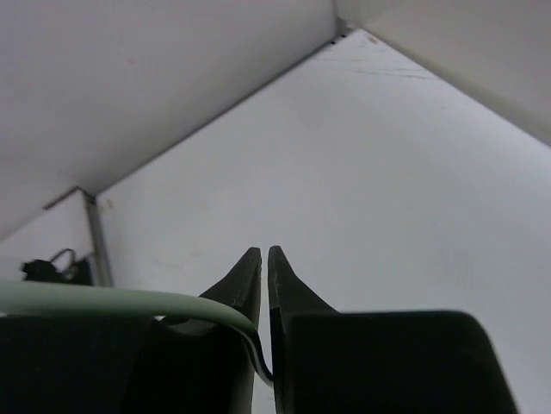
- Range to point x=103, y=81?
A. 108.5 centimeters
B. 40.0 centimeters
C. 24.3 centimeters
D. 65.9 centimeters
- D.
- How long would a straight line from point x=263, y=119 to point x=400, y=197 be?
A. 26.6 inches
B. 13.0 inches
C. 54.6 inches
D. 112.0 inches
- B.
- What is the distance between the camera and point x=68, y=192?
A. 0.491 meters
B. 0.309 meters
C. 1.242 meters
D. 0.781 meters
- D.
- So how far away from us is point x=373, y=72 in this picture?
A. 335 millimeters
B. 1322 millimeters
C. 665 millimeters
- C.
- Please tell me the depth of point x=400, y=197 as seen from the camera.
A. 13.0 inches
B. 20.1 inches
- B.
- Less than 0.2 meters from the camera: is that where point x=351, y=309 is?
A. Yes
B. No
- B.
